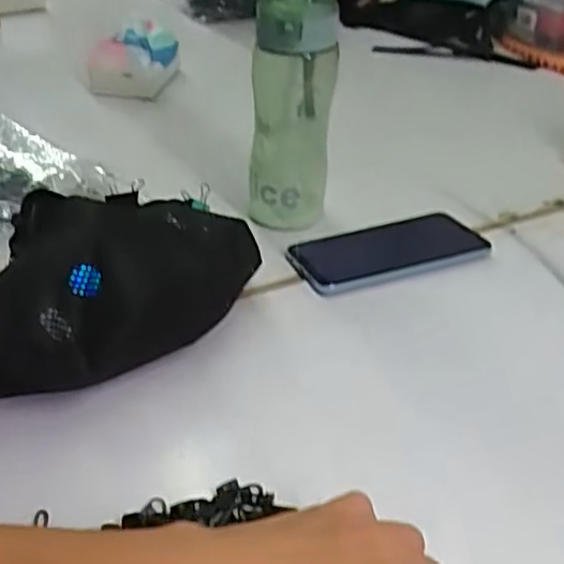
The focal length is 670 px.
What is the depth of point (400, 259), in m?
0.581
